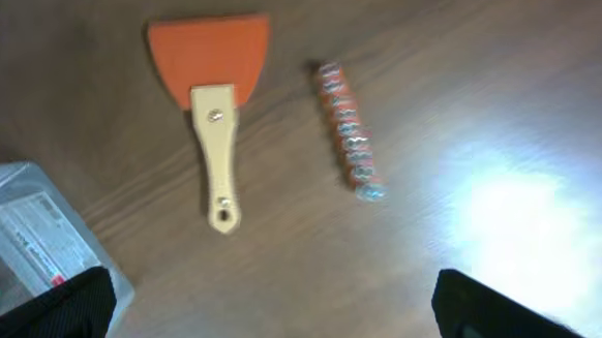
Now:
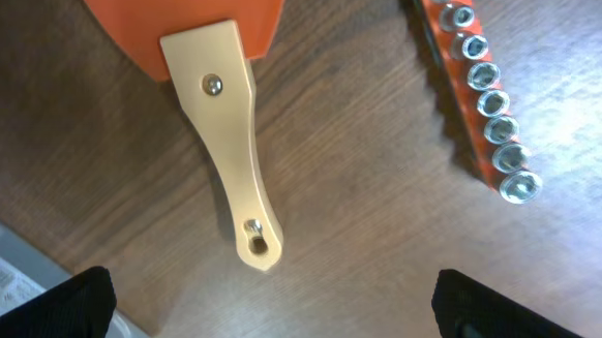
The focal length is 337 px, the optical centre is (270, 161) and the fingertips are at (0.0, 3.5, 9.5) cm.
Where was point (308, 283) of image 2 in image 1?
[251, 252]
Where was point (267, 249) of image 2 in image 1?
[228, 217]
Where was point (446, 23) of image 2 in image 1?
[332, 102]
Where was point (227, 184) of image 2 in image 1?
[211, 174]
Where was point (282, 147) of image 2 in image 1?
[246, 157]
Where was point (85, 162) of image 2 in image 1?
[123, 153]
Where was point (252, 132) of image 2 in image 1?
[233, 146]
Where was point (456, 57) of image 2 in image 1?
[335, 119]
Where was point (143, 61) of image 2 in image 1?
[178, 98]
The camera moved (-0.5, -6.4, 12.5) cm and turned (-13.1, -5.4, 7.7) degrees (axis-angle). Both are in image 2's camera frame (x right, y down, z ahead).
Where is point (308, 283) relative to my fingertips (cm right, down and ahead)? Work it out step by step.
Match in image 1: (251, 252)
Lens distortion: small
With the camera's turn undone = (251, 252) rotated by (13.1, 5.4, -7.7) degrees = (290, 173)
Parallax in y = 173 - 283 = -110 px
Pixels from centre = 173 - 161 = 12 px
Depth = (focal length * move down - pixels from centre * move ahead) / parallax = (337 * (-6.4) - 12 * 12.5) / (-110) = (-2156.8 - 150) / (-110) = -2306.8 / (-110) = 21.0 cm
Right of the camera = (x - centre x) * depth / focal length = (308 - 270) * 21.0 / 337 = 2.4 cm
Down from the camera = (y - centre y) * depth / focal length = (283 - 161) * 21.0 / 337 = 7.6 cm
From the fingertips = (right, down, depth) - fingertips = (2.4, 7.6, 21.0) - (0.0, 3.5, 9.5) = (2.4, 4.1, 11.5) cm
Between the fingers? no
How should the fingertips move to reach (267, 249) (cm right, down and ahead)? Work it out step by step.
Match in image 1: (228, 217)
Lens distortion: small
With the camera's turn undone = (228, 217) rotated by (13.1, 5.4, -7.7) degrees = (263, 142)
Parallax in y = 142 - 249 = -107 px
Pixels from centre = 142 - 161 = -19 px
Depth = (focal length * move down - pixels from centre * move ahead) / parallax = (337 * (-6.4) - (-19) * 12.5) / (-107) = (-2156.8 - (-237.5)) / (-107) = -1919.3 / (-107) = 17.9 cm
Right of the camera = (x - centre x) * depth / focal length = (267 - 270) * 17.9 / 337 = -0.2 cm
Down from the camera = (y - centre y) * depth / focal length = (249 - 161) * 17.9 / 337 = 4.7 cm
From the fingertips = (right, down, depth) - fingertips = (-0.2, 4.7, 17.9) - (0.0, 3.5, 9.5) = (-0.2, 1.2, 8.4) cm
Between the fingers? no
